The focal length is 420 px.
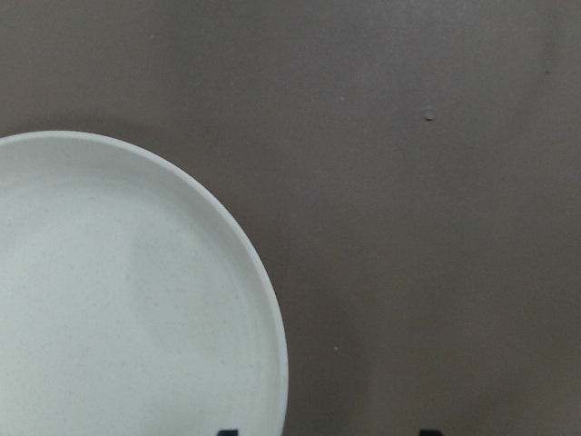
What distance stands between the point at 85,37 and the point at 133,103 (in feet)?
0.136

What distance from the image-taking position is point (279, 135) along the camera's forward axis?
0.196 m

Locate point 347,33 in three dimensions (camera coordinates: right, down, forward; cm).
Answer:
(2.6, -8.4, 19.3)

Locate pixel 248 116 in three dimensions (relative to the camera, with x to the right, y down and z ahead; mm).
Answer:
(-20, -47, 197)

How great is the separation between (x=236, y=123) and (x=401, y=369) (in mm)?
136

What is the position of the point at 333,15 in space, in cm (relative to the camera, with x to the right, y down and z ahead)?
(1.9, -9.2, 19.3)

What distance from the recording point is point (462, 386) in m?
0.187

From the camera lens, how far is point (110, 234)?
0.199 meters

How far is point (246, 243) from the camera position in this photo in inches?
7.17

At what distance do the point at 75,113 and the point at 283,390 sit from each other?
0.164 m

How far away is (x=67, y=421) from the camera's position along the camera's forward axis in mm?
202

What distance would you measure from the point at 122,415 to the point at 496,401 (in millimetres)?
172

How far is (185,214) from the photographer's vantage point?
0.193 metres

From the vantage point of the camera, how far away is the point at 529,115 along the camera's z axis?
184 mm

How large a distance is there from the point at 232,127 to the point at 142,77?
0.167 ft

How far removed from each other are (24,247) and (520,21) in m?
0.253

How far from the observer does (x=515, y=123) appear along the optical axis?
0.185 meters

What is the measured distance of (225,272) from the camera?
0.191 m
